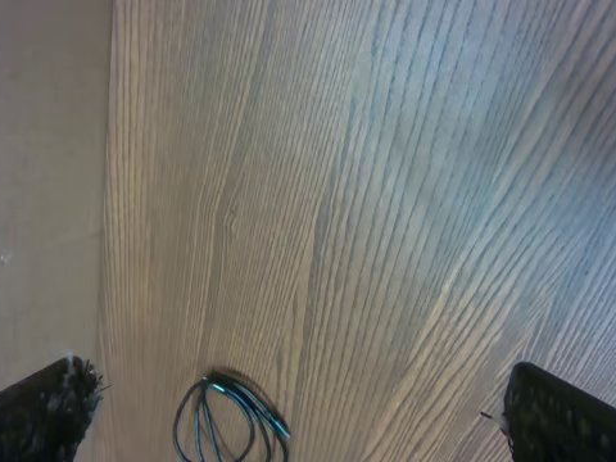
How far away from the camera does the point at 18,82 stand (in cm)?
35.0

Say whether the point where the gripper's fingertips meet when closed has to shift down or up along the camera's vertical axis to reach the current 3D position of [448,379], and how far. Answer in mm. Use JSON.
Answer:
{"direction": "down", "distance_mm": 94}

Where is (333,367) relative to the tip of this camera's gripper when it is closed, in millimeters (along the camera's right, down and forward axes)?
(25, 99, 313)

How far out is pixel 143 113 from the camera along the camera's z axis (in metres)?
0.411

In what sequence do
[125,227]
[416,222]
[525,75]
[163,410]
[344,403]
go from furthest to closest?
[163,410] → [125,227] → [344,403] → [416,222] → [525,75]

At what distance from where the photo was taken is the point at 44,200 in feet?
1.354

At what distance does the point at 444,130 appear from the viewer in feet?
0.997

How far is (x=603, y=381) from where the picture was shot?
1.017 feet

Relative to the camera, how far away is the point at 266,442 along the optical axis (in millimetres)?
479

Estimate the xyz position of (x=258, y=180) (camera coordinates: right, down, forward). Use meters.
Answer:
(-0.045, -0.046, 0.380)

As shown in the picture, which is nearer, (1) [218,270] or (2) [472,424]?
(2) [472,424]

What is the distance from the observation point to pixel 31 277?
435mm

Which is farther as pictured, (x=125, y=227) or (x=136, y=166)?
(x=125, y=227)

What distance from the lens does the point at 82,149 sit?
1.396 feet

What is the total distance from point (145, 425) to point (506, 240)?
52.1 centimetres

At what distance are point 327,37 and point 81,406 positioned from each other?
11.85 inches

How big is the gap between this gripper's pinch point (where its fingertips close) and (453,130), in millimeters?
256

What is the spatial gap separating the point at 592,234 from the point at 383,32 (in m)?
0.204

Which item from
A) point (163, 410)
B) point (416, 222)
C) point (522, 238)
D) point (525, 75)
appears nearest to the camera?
point (525, 75)

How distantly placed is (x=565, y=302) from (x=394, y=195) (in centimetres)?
14.7

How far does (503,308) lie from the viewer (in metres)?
0.324

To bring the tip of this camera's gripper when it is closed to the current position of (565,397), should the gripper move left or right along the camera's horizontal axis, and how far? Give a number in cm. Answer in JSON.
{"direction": "right", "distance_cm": 4.9}

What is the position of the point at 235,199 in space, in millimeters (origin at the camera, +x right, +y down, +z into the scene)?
(-69, -30, 396)

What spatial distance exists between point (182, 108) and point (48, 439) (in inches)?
13.96

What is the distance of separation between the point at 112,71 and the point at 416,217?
1.076 ft

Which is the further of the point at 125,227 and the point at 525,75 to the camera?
the point at 125,227

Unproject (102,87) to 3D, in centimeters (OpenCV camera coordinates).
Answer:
(-20.8, -14.4, 41.6)
